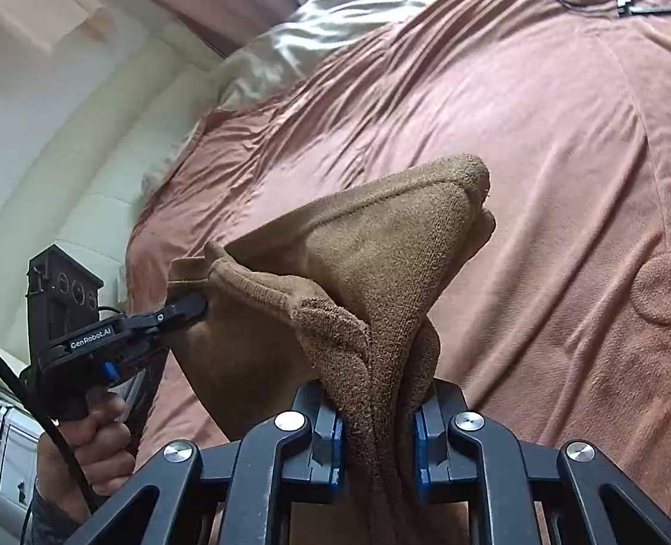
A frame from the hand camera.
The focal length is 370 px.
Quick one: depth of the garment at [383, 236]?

approx. 10.6 centimeters

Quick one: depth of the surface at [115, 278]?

approx. 109.7 centimeters

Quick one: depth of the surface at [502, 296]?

approx. 20.8 centimeters

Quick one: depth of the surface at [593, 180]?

approx. 19.9 centimeters

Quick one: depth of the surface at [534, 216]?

approx. 22.0 centimeters

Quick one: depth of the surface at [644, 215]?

approx. 16.6 centimeters

